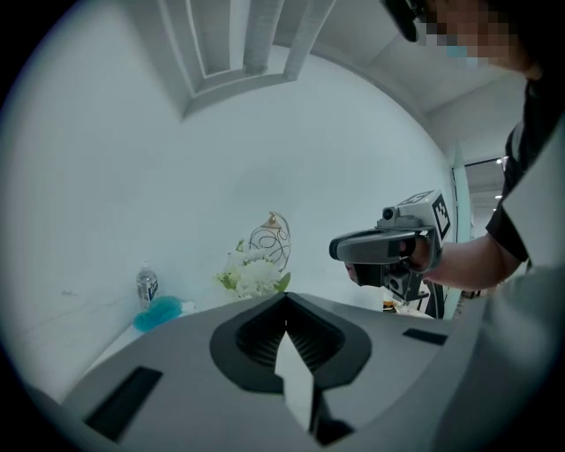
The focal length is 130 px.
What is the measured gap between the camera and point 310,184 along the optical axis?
566 millimetres

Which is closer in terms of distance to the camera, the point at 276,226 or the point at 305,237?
the point at 276,226

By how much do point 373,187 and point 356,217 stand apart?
0.228 meters

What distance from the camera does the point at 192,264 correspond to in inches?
17.94

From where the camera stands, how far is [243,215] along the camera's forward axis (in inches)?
19.89

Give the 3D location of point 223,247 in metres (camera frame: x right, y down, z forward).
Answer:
(-0.228, 0.082, 0.486)

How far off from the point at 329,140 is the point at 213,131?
0.555 meters

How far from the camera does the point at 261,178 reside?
0.520 meters

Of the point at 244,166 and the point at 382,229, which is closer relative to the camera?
the point at 382,229

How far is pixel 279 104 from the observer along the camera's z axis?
530 mm

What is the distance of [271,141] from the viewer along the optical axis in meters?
0.526

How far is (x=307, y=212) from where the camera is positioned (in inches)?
22.21

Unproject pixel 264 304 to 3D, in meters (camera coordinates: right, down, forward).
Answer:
(-0.013, 0.054, 0.084)

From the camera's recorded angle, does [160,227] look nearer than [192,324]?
No

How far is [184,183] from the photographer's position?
0.451 m

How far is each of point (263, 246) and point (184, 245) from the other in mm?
352

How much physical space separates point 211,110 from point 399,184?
118.4 cm
